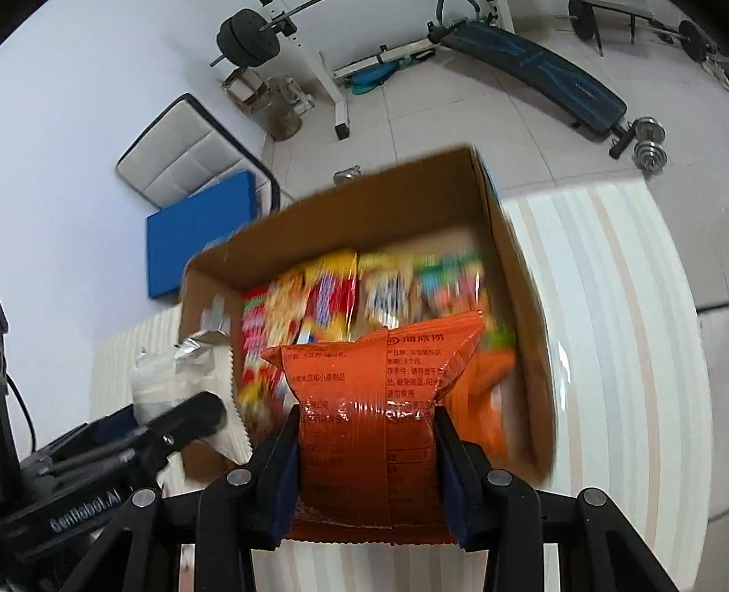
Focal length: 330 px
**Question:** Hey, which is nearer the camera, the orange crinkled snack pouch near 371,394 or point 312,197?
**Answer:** orange crinkled snack pouch near 371,394

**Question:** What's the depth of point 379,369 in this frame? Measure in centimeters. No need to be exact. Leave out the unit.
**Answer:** 11

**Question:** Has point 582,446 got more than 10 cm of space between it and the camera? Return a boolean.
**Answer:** True

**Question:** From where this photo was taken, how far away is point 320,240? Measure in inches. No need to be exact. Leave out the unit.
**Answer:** 14

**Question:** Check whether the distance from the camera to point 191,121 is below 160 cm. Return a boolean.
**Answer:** True

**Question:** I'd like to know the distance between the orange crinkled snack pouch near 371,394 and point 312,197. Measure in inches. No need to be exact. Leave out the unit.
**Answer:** 9

